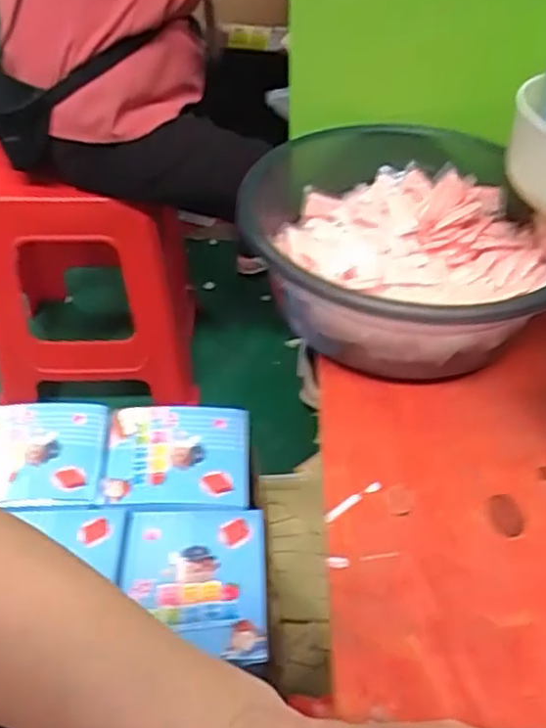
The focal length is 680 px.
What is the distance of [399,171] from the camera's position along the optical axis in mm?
606

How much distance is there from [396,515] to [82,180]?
81.3cm

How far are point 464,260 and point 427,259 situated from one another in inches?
1.20

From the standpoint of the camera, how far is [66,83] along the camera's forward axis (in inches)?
36.50

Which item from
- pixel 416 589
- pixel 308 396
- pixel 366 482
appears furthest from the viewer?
pixel 308 396

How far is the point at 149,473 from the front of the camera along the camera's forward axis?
78.0 centimetres

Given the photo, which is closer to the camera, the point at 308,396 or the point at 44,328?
the point at 308,396

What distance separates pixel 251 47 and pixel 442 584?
1264 mm

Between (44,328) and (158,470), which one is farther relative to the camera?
(44,328)

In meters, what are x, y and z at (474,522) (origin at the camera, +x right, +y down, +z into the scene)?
(0.128, 0.101, 0.432)

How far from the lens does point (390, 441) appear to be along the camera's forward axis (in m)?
0.481

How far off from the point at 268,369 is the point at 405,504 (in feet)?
3.350

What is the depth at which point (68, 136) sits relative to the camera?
99.7 centimetres

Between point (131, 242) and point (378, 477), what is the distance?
2.541ft

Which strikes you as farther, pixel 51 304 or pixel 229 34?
pixel 51 304

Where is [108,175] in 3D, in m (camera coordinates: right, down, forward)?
(-0.252, -0.288, 1.044)

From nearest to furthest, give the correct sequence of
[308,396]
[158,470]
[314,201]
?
[314,201], [158,470], [308,396]

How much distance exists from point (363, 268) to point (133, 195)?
0.609 metres

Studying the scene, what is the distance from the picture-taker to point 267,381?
1428 millimetres

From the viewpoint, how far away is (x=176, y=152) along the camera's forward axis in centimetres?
106.0

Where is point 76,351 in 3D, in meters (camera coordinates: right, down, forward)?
(-0.363, -0.023, 1.263)

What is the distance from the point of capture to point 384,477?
1.505ft

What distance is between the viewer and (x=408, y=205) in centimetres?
60.2
